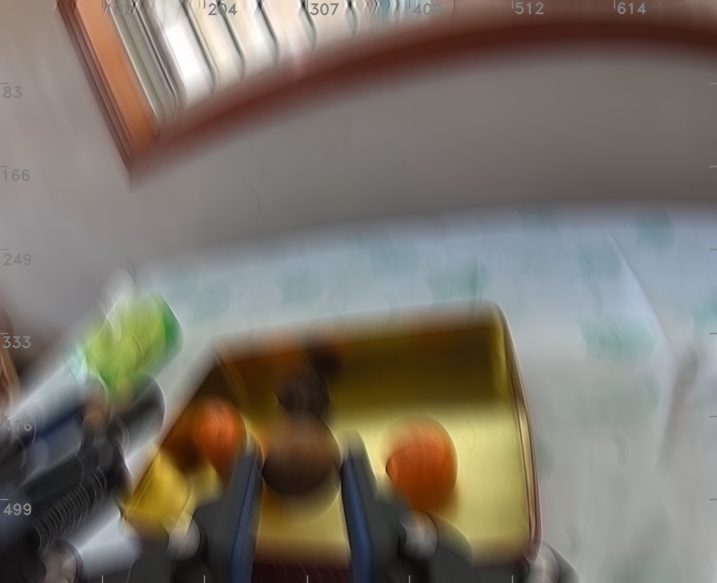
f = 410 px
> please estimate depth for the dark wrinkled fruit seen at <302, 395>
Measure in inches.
11.7 inches.
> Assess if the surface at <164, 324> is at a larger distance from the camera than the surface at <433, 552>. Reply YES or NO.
YES.
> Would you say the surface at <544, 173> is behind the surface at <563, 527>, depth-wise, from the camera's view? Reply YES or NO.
YES.
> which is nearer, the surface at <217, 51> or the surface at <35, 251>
The surface at <217, 51>.
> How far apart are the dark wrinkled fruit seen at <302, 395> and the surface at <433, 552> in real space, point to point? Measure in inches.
9.4 inches.
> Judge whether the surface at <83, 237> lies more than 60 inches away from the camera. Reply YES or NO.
NO.
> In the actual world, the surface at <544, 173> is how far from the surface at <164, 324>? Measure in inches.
23.2 inches.
